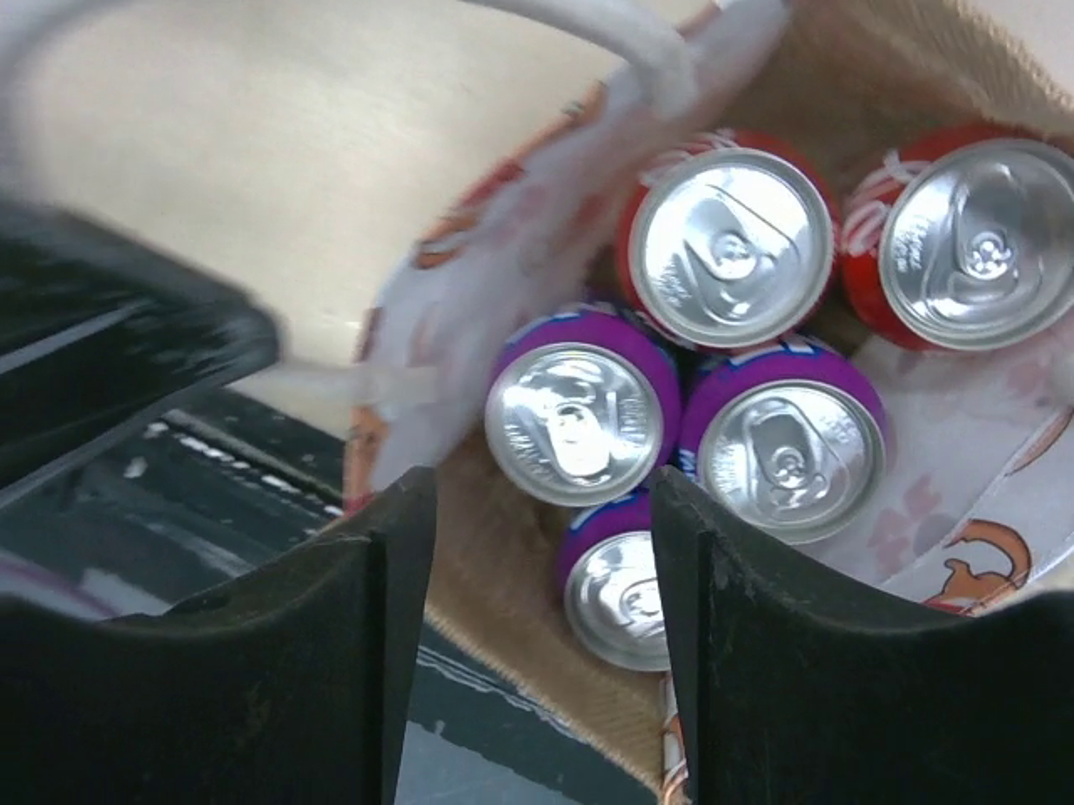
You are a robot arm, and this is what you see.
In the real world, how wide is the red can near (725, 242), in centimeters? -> 5.9 cm
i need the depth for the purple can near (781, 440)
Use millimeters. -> 196 mm
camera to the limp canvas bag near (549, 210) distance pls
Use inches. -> 8.5 in
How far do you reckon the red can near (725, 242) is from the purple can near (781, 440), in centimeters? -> 6.1 cm
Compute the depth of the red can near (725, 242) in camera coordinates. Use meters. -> 0.181 m
